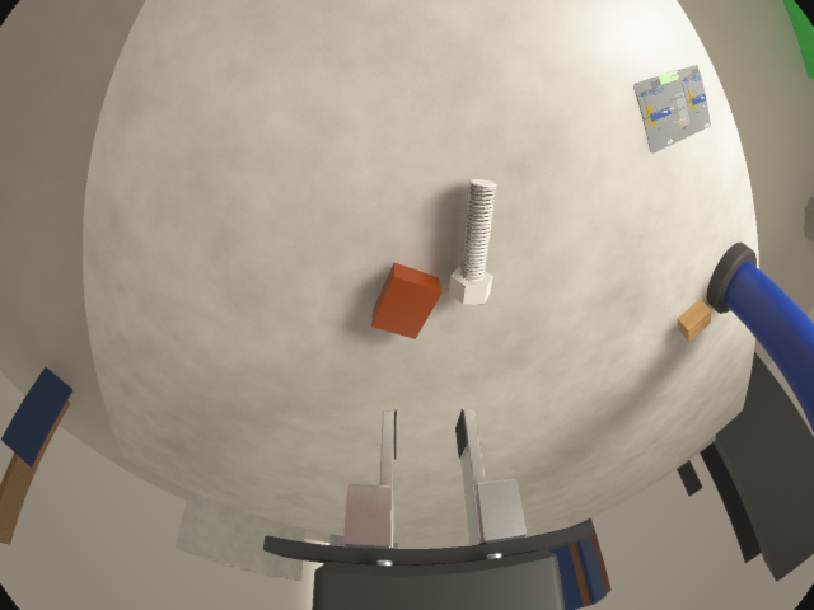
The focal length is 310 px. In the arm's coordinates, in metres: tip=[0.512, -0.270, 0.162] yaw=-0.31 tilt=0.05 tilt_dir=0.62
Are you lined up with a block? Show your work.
Block: at (406, 301)
Going straight down, the gripper lands at: (414, 300)
Gap right in the image ≈ -0.005 m
Gap up in the image ≈ -0.002 m
Image right, in the arm's axes = (cos(yaw), sin(yaw)) = (cos(-0.31), sin(-0.31)) = (0.952, -0.305)
Image up, in the arm's axes = (-sin(yaw), cos(yaw)) = (0.305, 0.952)
Move = gap right × image right + gap up × image up = -0.005 × (0.952, -0.305) + (-0.002) × (0.305, 0.952) = (-0.005, 0.000) m
New position = tip + move = (0.512, -0.270) + (-0.005, 0.000) = (0.507, -0.270) m
Length of the move = √((-0.005)² + 0.000²) = 0.005 m
Lined up (within 0.02 m)? 0.005 < 0.02, so yes
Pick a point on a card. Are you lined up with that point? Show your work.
Card: at (673, 107)
Going straight down, the gripper lands at: (414, 300)
Gap right in the image ≈ 0.187 m
Gap up in the image ≈ 0.162 m
Image right, in the arm's axes = (cos(yaw), sin(yaw)) = (cos(-0.31), sin(-0.31)) = (0.952, -0.305)
Image up, in the arm's axes = (-sin(yaw), cos(yaw)) = (0.305, 0.952)
Move = gap right × image right + gap up × image up = 0.187 × (0.952, -0.305) + 0.162 × (0.305, 0.952) = (0.227, 0.097) m
New position = tip + move = (0.512, -0.270) + (0.227, 0.097) = (0.739, -0.173) m
Length of the move = √(0.227² + 0.097²) = 0.247 m
Lined up (within 0.02 m)? 0.247 ≥ 0.02, so no
